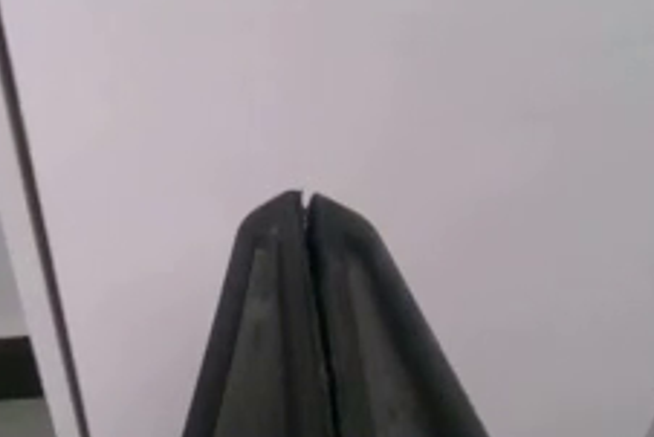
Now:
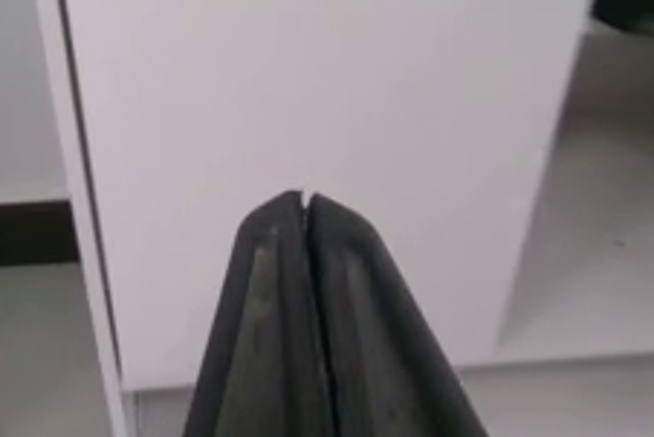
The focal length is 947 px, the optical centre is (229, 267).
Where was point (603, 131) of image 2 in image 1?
out of view
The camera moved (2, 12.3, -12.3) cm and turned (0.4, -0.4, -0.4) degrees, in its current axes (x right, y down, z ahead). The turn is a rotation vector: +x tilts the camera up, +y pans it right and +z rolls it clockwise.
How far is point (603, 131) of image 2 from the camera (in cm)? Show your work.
Match in image 1: out of view, so can't triangulate
Depth by eye ≈ 83.4 cm
